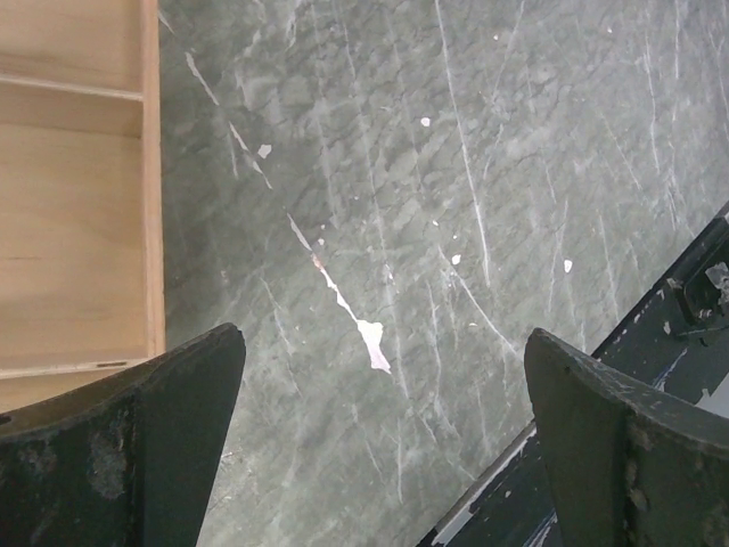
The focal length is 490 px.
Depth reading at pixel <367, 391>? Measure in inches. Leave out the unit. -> 11.9
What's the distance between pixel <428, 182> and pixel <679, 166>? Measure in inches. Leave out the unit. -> 11.3
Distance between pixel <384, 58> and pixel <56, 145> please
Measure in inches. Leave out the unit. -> 7.6
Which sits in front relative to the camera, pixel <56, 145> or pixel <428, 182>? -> pixel <56, 145>
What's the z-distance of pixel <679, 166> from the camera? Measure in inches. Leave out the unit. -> 17.6
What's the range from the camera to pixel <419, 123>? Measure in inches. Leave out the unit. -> 12.9
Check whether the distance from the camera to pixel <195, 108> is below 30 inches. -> Yep.
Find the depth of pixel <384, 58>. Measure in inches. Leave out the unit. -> 12.6
